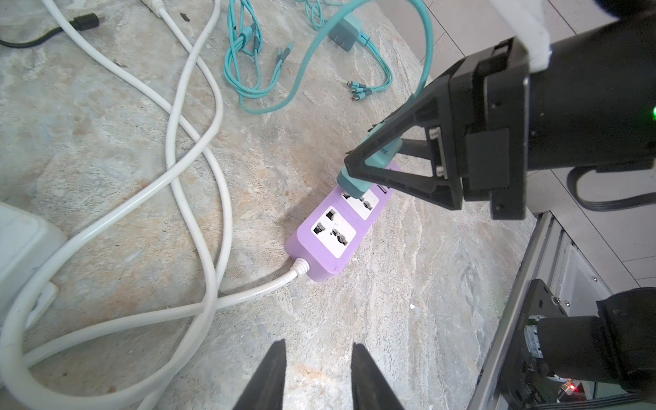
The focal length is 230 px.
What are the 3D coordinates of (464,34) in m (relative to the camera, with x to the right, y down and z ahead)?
(0.279, -0.325, 0.508)

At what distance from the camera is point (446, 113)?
116 millimetres

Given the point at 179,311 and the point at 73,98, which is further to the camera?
the point at 73,98

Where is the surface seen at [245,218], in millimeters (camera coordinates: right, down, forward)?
(-74, 12, 201)

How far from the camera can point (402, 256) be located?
271mm

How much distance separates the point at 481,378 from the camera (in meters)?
0.25

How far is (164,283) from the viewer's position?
0.16m

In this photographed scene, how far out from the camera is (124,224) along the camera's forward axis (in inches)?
6.25

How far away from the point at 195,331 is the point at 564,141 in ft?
0.74

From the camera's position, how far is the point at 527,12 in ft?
0.33

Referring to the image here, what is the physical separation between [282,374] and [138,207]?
15.8cm

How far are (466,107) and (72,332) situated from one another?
241 millimetres

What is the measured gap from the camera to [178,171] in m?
0.19

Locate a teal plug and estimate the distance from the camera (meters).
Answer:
(356, 181), 0.190 meters

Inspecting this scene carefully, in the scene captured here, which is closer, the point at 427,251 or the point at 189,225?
the point at 189,225

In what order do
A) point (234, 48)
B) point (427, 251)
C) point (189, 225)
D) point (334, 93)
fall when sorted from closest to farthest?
point (189, 225) → point (234, 48) → point (427, 251) → point (334, 93)

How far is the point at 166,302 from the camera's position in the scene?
0.15 m

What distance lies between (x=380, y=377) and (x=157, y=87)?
0.27m
